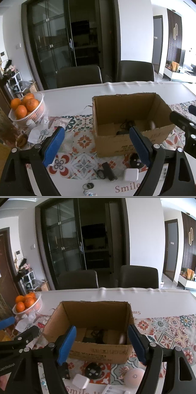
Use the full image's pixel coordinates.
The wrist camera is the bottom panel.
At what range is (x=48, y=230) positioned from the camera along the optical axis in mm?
1211

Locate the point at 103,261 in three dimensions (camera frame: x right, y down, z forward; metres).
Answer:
(0.181, -1.152, 2.969)

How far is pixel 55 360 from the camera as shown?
5.9 centimetres

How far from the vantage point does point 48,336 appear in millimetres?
192

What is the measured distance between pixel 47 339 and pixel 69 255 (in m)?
1.58

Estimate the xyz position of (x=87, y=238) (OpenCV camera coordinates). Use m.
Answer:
(-0.351, -1.888, 2.598)

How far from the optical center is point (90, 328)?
0.37 m

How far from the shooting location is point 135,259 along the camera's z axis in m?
1.26

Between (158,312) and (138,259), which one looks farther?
(138,259)

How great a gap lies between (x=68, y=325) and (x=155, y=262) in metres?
1.51

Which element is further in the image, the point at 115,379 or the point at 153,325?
the point at 153,325

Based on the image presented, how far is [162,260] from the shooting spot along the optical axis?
118.0 centimetres

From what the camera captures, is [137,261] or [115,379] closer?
[115,379]

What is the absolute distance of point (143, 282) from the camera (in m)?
0.76

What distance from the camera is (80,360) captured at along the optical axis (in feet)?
0.86

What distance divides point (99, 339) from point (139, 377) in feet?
0.65

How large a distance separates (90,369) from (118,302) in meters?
0.23
